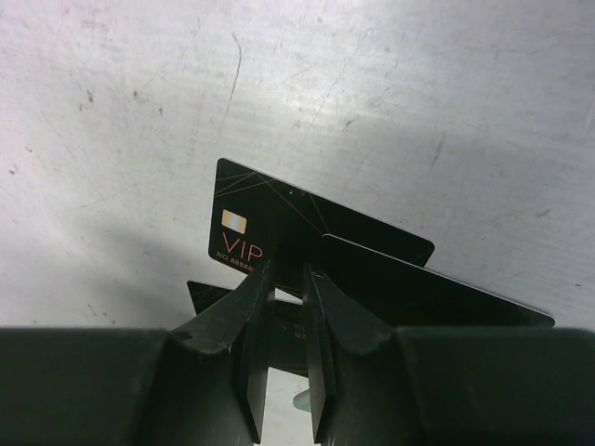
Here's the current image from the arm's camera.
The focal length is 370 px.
Prompt: How far away from the viewer does the surface at x=477, y=153 sit, in millimetres? Number only.
Response: 105

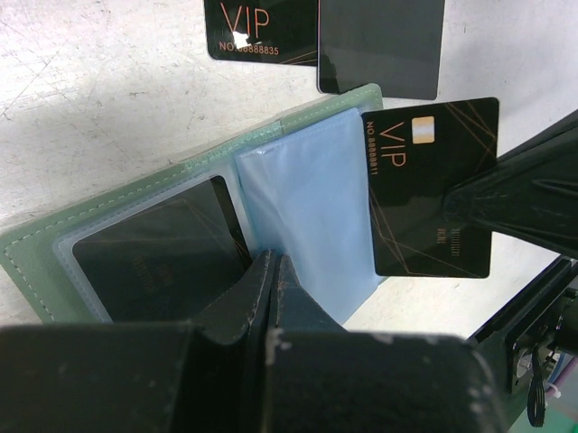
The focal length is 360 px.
Prompt: How far away from the viewer does the surface at x=168, y=256 sit, in millimetres? Number only.
Response: 122

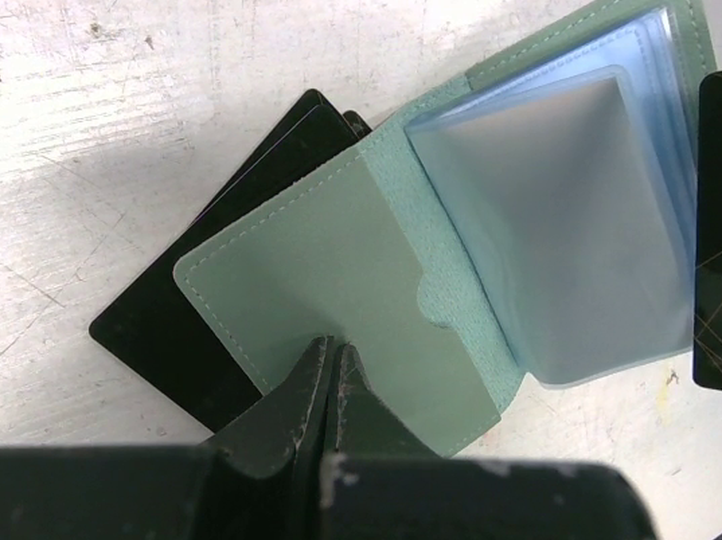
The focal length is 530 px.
Prompt: How far away from the viewer does the surface at x=261, y=458 sit, in millimetres? Number only.
Response: 71

